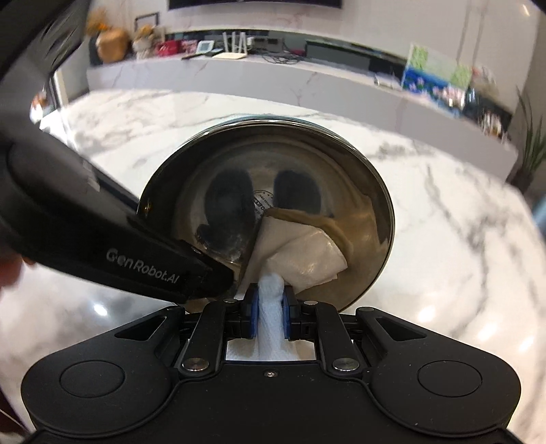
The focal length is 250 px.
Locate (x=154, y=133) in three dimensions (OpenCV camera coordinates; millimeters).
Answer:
(-180, -150, 345)

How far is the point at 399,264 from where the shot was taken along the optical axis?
0.206 metres

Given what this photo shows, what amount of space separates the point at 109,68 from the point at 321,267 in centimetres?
242.2

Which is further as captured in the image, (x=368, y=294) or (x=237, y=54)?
(x=237, y=54)

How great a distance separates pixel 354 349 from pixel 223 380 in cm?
3.6

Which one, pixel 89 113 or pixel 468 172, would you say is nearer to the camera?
pixel 468 172

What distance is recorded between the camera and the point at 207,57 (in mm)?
1282

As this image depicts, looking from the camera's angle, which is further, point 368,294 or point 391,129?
point 391,129

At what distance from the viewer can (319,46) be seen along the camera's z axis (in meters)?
1.245

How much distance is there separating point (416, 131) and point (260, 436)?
1.432m

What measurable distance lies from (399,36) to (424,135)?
0.599 metres

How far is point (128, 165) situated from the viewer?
28.2cm

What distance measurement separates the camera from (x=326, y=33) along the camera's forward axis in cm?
113.8

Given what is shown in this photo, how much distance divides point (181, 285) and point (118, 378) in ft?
0.190

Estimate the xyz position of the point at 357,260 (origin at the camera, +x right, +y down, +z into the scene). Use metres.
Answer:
(0.045, 0.016, 0.128)

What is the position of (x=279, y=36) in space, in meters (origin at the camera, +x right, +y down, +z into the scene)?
(0.050, -1.202, 1.249)

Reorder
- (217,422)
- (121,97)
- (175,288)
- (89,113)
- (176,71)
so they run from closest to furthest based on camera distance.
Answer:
(217,422), (175,288), (89,113), (121,97), (176,71)

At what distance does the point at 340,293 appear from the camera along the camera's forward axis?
13.4 centimetres

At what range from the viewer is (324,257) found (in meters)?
0.134

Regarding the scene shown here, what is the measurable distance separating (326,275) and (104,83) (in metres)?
2.528

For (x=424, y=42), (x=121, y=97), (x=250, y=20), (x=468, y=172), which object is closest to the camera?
(x=468, y=172)

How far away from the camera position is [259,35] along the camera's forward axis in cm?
127.2

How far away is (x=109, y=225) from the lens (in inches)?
2.44
